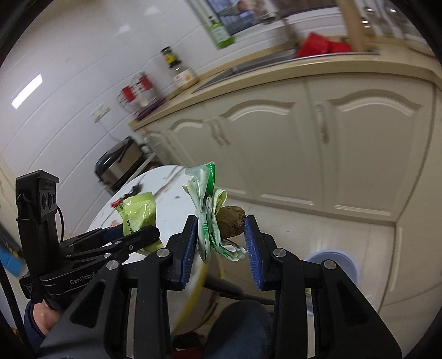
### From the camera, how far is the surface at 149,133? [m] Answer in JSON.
{"answer_m": 1.129}

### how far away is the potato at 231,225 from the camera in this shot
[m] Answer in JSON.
{"answer_m": 0.128}

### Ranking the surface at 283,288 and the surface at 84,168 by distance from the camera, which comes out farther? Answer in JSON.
{"answer": "surface at 84,168"}

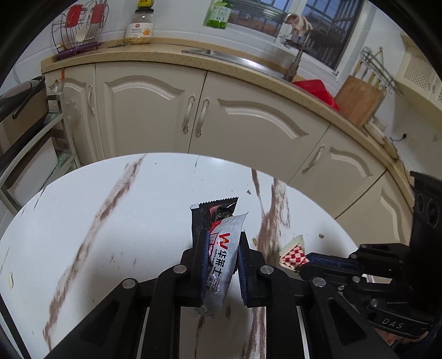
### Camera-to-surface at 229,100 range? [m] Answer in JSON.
{"answer_m": 0.475}

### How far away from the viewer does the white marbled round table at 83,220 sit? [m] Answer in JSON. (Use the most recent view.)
{"answer_m": 0.131}

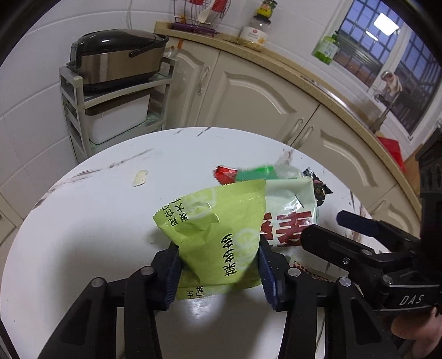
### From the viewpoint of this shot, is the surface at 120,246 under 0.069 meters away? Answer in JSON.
{"answer": false}

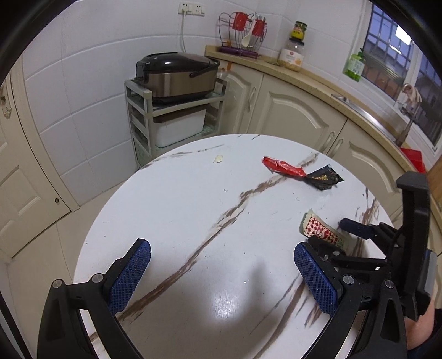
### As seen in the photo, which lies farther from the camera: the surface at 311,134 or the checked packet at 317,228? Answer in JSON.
{"answer": "surface at 311,134"}

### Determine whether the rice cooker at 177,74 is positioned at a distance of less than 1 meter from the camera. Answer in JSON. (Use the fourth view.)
{"answer": true}

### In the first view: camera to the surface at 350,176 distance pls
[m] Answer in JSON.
{"answer_m": 0.510}

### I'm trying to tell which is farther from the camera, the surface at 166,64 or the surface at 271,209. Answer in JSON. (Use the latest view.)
{"answer": "surface at 166,64"}

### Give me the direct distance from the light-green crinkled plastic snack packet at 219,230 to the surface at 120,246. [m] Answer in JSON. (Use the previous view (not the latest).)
{"answer_m": 0.085}

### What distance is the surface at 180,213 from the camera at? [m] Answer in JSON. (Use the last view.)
{"answer_m": 0.201}

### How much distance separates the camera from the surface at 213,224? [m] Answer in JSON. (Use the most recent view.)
{"answer_m": 0.198}

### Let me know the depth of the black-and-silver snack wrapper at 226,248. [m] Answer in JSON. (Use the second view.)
{"answer_m": 0.109}

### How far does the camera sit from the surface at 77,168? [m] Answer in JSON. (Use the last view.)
{"answer_m": 0.704}

